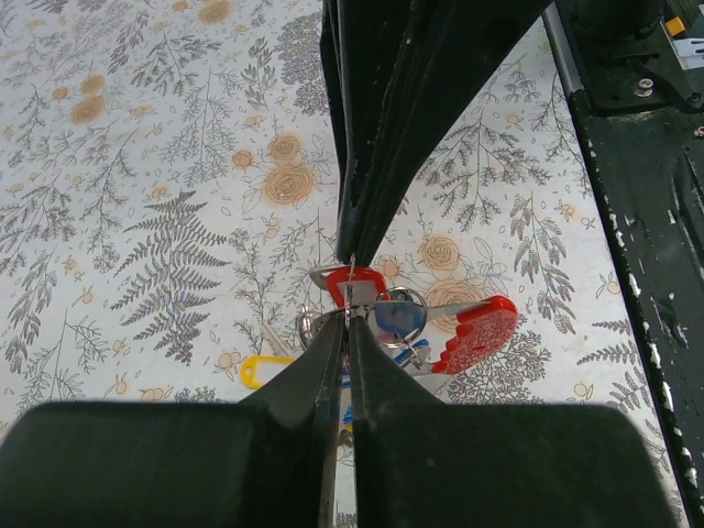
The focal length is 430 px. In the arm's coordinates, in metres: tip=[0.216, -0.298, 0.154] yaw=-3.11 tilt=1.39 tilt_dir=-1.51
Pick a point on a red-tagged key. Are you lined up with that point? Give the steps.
Red-tagged key: at (487, 327)
Going straight down, the gripper lands at: (387, 406)
Error right in the picture ≈ 0.053 m
Error up in the picture ≈ 0.008 m
Picture right, in the arm's axes = (cos(yaw), sin(yaw)) = (cos(-3.11), sin(-3.11)) = (-1.000, -0.032)
Picture up, in the arm's axes = (-sin(yaw), cos(yaw)) = (0.032, -1.000)
Move = error right * picture right + error up * picture up = 0.053 * (-1.000, -0.032) + 0.008 * (0.032, -1.000) = (-0.053, -0.010) m
Goal = tip + move = (0.216, -0.298) + (-0.053, -0.010) = (0.163, -0.308) m
Distance to move = sqrt((-0.053)^2 + (-0.010)^2) = 0.054 m
Lined up (within 0.02 m)? 0.054 >= 0.02, so no
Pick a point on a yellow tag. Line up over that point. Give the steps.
Yellow tag: at (260, 369)
Going straight down, the gripper lands at: (387, 406)
Error right in the picture ≈ -0.086 m
Error up in the picture ≈ 0.028 m
Picture right, in the arm's axes = (cos(yaw), sin(yaw)) = (cos(-3.11), sin(-3.11)) = (-1.000, -0.032)
Picture up, in the arm's axes = (-sin(yaw), cos(yaw)) = (0.032, -1.000)
Move = error right * picture right + error up * picture up = -0.086 * (-1.000, -0.032) + 0.028 * (0.032, -1.000) = (0.087, -0.025) m
Goal = tip + move = (0.216, -0.298) + (0.087, -0.025) = (0.303, -0.323) m
Distance to move = sqrt(0.087^2 + (-0.025)^2) = 0.091 m
Already lined up (within 0.02 m)? 0.091 >= 0.02, so no
